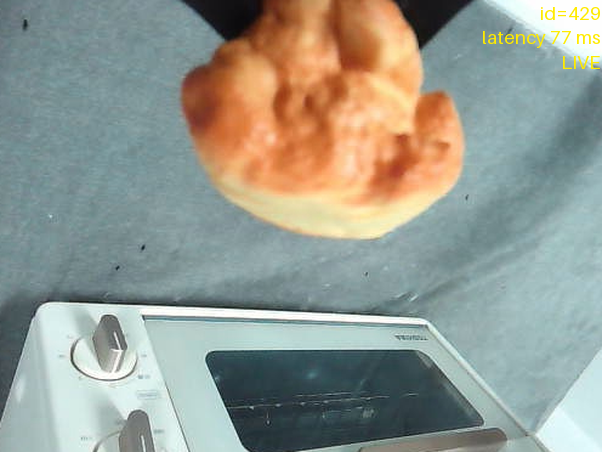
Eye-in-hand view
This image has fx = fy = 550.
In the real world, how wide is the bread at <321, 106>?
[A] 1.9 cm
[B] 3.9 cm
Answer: [B] 3.9 cm
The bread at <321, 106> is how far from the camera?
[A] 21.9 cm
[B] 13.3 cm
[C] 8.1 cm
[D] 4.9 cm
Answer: [C] 8.1 cm
